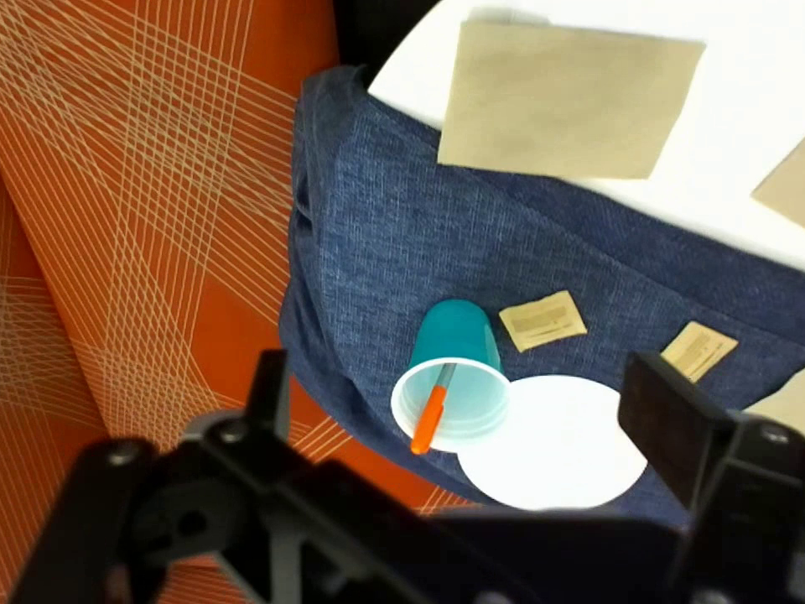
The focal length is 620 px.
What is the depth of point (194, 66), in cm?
75.0
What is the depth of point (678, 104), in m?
0.446
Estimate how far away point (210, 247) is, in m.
0.875
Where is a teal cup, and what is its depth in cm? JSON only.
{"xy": [454, 341], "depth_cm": 48.9}
